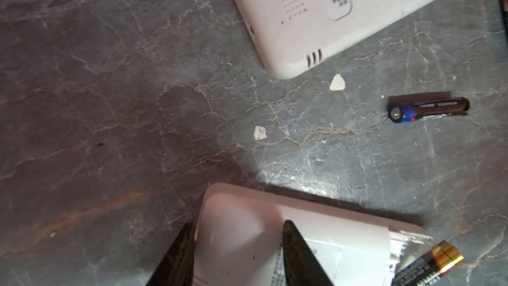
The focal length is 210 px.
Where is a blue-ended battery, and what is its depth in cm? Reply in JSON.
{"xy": [405, 112], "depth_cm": 11.1}
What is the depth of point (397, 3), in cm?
9.8
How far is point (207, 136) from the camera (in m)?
0.11
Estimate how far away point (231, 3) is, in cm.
10.3
